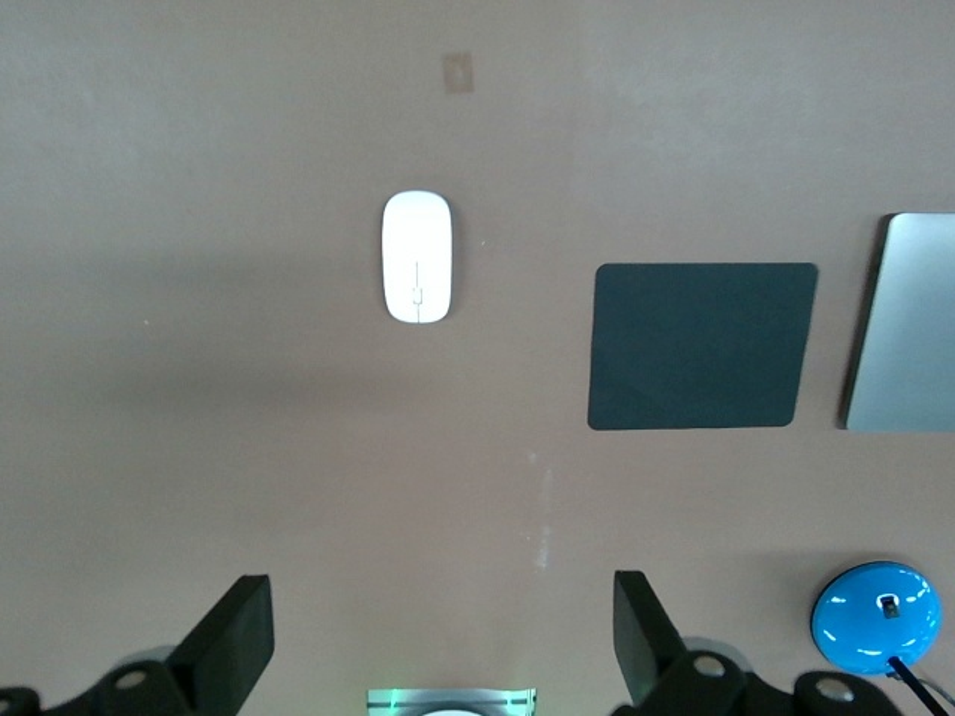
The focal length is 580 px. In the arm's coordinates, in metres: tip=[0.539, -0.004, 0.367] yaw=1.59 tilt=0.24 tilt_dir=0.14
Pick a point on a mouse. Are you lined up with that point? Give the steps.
Mouse: pixel (415, 223)
Going straight down, the gripper lands at: (457, 298)
Offset right in the image ≈ -0.033 m
Offset up in the image ≈ 0.068 m
Image right, in the arm's axes = (cos(yaw), sin(yaw)) = (cos(1.59), sin(1.59)) = (-0.019, 1.000)
Image up, in the arm's axes = (-sin(yaw), cos(yaw)) = (-1.000, -0.019)
Move = offset right × image right + offset up × image up = -0.033 × (-0.019, 1.000) + 0.068 × (-1.000, -0.019) = (-0.067, -0.034) m
Goal = tip + move = (0.539, -0.004) + (-0.067, -0.034) = (0.472, -0.038) m
Distance to move = √((-0.067)² + (-0.034)²) = 0.075 m
Lined up (within 0.02 m)? 0.075 ≥ 0.02, so no
